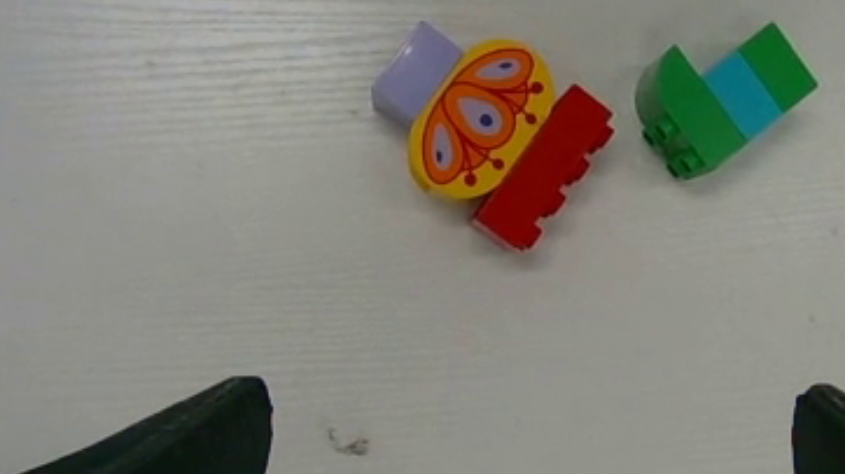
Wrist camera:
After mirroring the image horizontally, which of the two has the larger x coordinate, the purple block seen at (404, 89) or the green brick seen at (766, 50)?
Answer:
the purple block
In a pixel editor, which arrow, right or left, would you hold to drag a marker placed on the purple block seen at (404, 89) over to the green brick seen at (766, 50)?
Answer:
right
